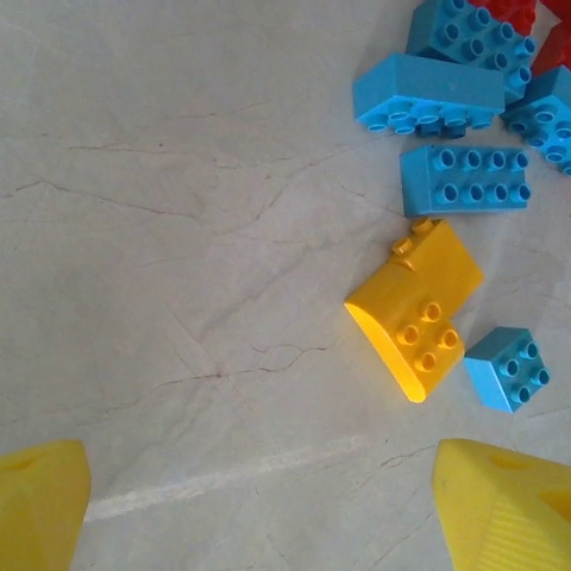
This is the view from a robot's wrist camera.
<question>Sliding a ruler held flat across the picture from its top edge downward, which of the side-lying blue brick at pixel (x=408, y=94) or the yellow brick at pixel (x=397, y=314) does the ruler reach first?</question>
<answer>The side-lying blue brick</answer>
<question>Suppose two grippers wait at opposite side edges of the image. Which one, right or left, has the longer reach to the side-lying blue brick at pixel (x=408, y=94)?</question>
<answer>Left</answer>
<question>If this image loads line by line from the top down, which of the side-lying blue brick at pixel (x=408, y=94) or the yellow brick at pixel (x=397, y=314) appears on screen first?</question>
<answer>The side-lying blue brick</answer>
